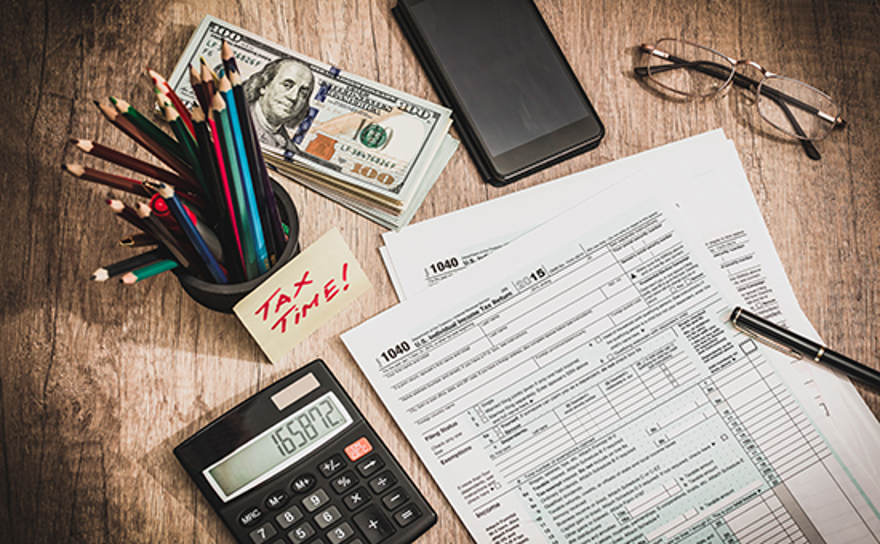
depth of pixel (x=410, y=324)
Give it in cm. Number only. 43.5
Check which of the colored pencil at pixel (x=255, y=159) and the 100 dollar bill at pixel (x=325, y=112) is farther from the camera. 100 dollar bill
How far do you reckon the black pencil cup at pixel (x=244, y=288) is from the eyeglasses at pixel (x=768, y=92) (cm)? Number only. 36.8
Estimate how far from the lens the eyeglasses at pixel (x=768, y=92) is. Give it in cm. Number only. 48.9
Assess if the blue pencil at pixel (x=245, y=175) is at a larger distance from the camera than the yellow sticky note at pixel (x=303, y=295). nope
